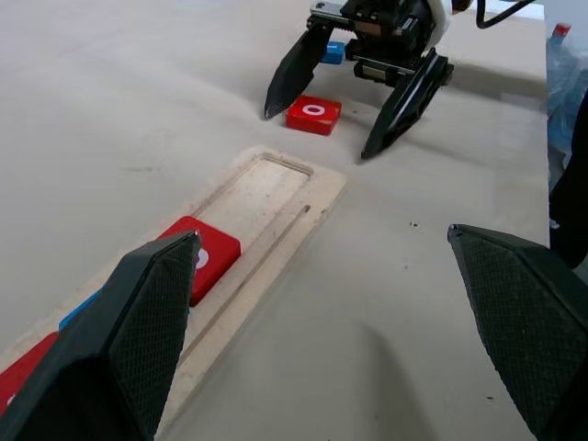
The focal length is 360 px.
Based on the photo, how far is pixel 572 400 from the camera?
61mm

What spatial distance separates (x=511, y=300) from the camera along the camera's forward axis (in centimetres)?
7.5

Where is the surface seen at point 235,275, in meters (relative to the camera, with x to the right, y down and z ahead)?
(-0.025, 0.022, 0.149)

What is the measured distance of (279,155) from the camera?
0.211m

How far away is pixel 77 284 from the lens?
14.5 cm

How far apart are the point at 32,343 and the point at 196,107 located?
17.9cm

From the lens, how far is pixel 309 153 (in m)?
0.220

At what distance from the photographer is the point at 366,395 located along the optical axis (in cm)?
11.8

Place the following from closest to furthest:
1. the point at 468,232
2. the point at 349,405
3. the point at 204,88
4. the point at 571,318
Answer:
the point at 571,318 < the point at 468,232 < the point at 349,405 < the point at 204,88

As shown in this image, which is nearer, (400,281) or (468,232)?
(468,232)

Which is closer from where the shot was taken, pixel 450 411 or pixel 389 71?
pixel 450 411

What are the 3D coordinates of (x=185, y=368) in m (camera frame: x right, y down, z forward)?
(-0.037, 0.050, 0.120)

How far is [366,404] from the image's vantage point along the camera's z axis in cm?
11.6

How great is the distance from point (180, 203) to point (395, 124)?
12.8 centimetres

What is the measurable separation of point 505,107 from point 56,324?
0.318 m

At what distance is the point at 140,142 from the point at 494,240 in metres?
0.204

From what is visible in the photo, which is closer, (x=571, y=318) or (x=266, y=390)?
(x=571, y=318)

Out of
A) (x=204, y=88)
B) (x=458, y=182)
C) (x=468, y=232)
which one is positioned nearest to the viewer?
(x=468, y=232)

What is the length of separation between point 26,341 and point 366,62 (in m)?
0.242

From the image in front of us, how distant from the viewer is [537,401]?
6.7 cm

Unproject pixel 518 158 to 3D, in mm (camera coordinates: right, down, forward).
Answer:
(141, -40, 227)

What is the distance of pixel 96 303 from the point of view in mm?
63

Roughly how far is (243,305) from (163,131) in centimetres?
14.3
